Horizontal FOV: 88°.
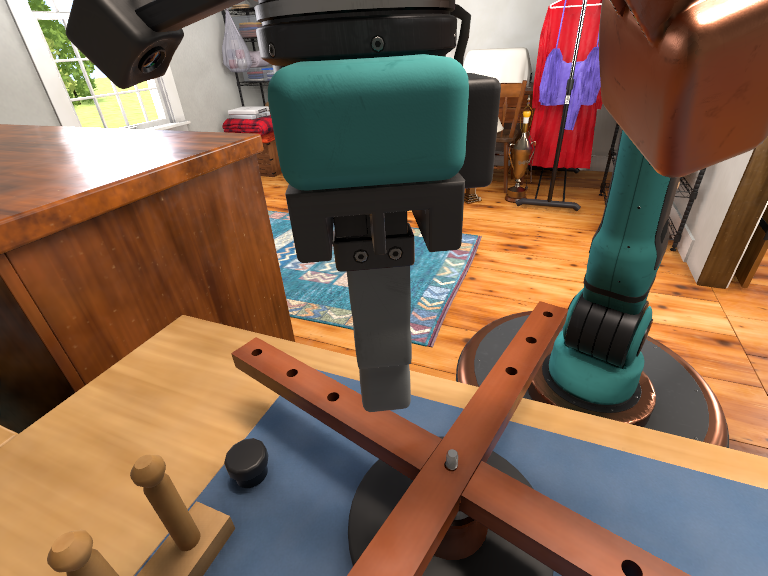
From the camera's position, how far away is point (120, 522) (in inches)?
13.47

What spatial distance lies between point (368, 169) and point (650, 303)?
227.9 cm

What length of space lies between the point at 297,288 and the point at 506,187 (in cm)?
206.9

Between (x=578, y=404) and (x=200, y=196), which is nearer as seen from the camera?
(x=200, y=196)

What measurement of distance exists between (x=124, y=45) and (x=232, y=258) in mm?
708

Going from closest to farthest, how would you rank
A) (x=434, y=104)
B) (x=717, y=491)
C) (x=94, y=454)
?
(x=434, y=104)
(x=717, y=491)
(x=94, y=454)

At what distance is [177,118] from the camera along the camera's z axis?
356.6 cm

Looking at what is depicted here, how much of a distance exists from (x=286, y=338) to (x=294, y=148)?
98.2 centimetres

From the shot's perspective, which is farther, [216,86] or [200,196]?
[216,86]

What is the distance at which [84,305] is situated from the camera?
21.66 inches

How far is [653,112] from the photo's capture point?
0.150 metres

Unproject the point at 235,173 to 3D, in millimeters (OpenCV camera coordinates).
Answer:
(-287, -221, 773)

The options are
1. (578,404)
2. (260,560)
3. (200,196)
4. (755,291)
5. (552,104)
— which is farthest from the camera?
(552,104)

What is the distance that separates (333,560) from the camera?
29.8 centimetres

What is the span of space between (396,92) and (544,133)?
11.124 ft

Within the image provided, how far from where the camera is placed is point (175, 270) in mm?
680

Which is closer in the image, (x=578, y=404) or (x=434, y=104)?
(x=434, y=104)

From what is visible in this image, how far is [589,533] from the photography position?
0.766 feet

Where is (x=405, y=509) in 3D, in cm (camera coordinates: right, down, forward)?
(1.3, 13.8, 25.0)

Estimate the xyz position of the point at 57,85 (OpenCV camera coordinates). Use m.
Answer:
(-2.190, -1.358, 2.685)

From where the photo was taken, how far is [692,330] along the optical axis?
177.5cm

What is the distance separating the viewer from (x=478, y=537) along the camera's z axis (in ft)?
0.954

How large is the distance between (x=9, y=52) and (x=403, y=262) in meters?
3.560
